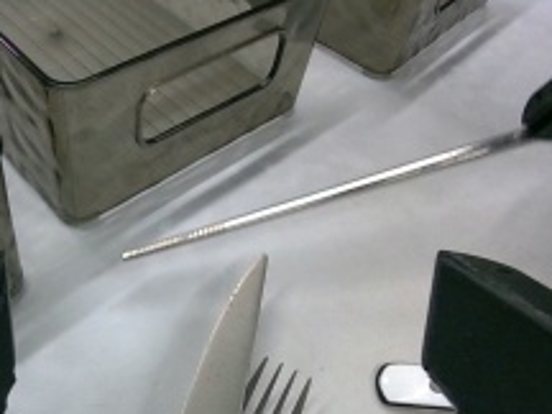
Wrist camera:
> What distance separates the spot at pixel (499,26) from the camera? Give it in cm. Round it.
43cm
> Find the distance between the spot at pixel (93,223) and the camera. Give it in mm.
237mm
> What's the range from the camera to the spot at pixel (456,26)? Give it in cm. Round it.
41cm
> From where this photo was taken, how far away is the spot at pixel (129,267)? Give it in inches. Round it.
9in
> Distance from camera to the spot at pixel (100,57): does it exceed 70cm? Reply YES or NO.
NO
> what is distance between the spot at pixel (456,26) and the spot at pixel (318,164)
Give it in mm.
186mm
